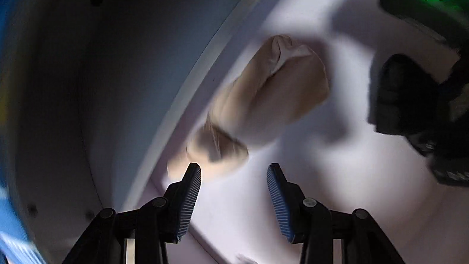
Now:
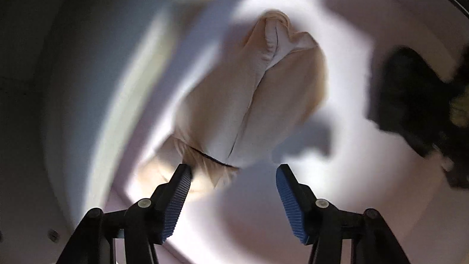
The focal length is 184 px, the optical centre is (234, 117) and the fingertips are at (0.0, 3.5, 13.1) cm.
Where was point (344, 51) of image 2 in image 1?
[348, 63]
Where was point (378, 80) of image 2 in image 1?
[376, 86]
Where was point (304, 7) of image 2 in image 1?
[315, 24]
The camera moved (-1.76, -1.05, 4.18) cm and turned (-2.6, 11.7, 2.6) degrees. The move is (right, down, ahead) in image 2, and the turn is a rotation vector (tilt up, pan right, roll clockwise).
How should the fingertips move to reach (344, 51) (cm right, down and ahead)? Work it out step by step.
In image 1: (348, 63)
Lens distortion: large, but it has little effect on this depth
Without the rotation = (348, 63) rotated by (2.6, -11.7, -2.6) degrees = (300, 55)
Shift in x = 300 − 344 = -44 px
Pixels from centre = 300 − 234 = 66 px
Depth = (focal length × move right − pixels from centre × move ahead) / shift = (184 × (-1.76) − 66 × 4.18) / (-44) = (-323.84 − 275.88) / (-44) = -599.72 / (-44) = 13.6 cm
Right of the camera ≈ 10.0 cm
Down from the camera ≈ -5.9 cm
Offset = (right, down, depth) − fingertips = (10.0, -5.9, 13.6) − (0.0, 3.5, 13.1) = (10.0, -9.4, 0.5) cm
Between the fingers? no
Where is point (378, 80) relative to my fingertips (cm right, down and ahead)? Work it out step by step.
In image 1: (376, 86)
Lens distortion: large, but it has little effect on this depth
Without the rotation = (376, 86) rotated by (2.6, -11.7, -2.6) degrees = (323, 77)
Shift in x = 323 − 378 = -55 px
Pixels from centre = 323 − 234 = 89 px
Depth = (focal length × move right − pixels from centre × move ahead) / shift = (184 × (-1.76) − 89 × 4.18) / (-55) = (-323.84 − 372.02) / (-55) = -695.86 / (-55) = 12.7 cm
Right of the camera ≈ 13.2 cm
Down from the camera ≈ -3.4 cm
Offset = (right, down, depth) − fingertips = (13.2, -3.4, 12.7) − (0.0, 3.5, 13.1) = (13.2, -6.9, -0.4) cm
Between the fingers? no
